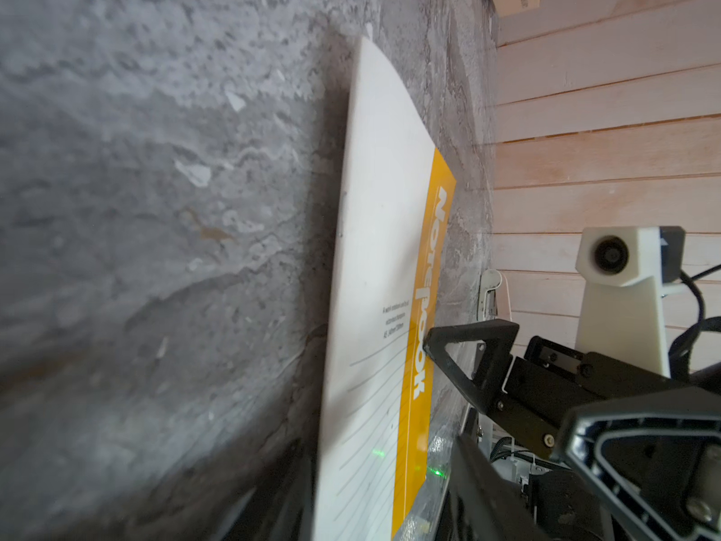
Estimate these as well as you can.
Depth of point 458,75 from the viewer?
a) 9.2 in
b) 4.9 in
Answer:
a)
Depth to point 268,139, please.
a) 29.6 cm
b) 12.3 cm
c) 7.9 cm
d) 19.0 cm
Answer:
c)
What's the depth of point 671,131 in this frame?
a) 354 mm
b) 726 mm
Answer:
a)
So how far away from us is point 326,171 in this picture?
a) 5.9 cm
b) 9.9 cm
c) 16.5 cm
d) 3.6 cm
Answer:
b)
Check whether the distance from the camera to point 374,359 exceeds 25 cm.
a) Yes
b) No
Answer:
b)
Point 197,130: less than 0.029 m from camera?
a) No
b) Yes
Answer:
a)
